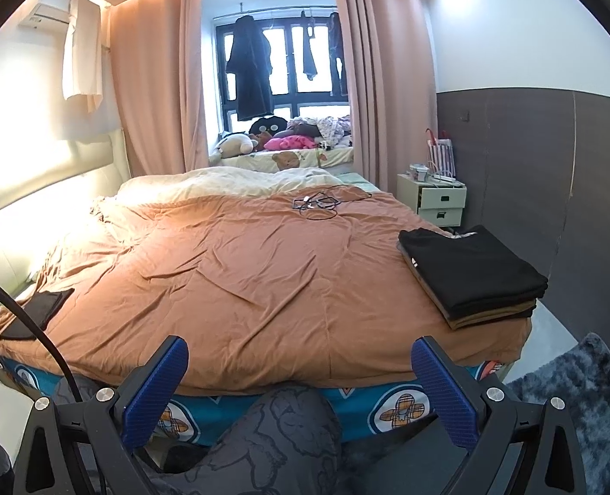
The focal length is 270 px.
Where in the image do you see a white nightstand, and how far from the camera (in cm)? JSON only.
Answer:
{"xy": [435, 203], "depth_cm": 192.5}

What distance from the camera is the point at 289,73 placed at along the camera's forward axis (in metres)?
2.368

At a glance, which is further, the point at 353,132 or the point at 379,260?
the point at 353,132

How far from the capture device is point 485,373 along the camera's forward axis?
0.596m

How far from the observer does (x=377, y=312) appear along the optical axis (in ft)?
1.924

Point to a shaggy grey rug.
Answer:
(584,402)

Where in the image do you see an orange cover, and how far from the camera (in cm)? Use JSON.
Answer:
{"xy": [260, 272], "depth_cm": 75.7}

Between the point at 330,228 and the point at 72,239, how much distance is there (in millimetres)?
1163

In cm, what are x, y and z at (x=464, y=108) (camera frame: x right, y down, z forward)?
(115.8, -102.6, 152.9)

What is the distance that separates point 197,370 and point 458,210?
2.152 meters

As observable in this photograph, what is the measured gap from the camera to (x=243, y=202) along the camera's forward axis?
1375 mm

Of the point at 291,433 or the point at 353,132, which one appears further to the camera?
the point at 353,132

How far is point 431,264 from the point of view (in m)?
0.629

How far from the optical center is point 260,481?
10.25 inches

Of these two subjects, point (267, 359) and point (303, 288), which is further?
point (303, 288)

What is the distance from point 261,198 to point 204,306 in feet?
2.944

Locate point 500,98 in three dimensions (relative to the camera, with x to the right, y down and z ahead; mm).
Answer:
(1215, -945, 1164)

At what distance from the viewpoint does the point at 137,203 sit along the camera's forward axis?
129.7 cm

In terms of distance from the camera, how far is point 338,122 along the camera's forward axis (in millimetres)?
2240

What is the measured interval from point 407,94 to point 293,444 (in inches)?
93.16
